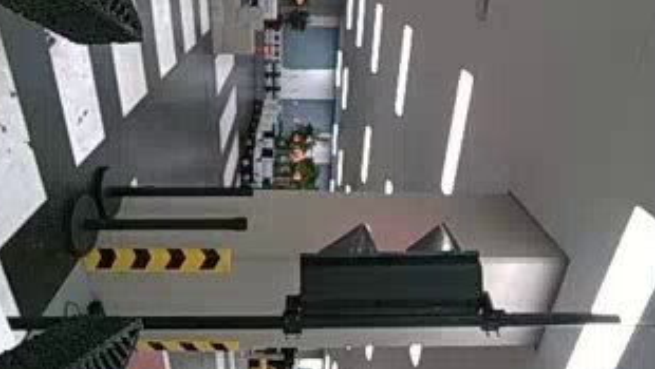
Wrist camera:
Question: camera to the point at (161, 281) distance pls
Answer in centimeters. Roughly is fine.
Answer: Somewhere near 254 centimeters.

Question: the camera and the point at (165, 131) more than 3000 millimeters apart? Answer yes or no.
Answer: yes

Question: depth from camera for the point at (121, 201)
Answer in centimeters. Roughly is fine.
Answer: Approximately 300 centimeters.

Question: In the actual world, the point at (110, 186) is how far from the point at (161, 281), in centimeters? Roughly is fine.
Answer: Estimated: 68 centimeters.

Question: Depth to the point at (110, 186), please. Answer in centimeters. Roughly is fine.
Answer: Close to 273 centimeters.

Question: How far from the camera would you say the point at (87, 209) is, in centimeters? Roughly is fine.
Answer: That's 240 centimeters.

